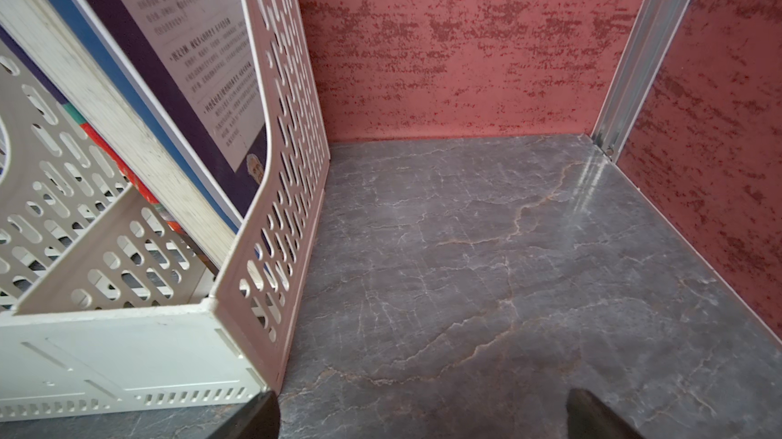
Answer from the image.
Report fingertip-to-white slotted file rack @ x=130, y=252 range.
(1) 0.10m
(2) 0.02m
(3) 0.05m
(4) 0.21m
-> 4
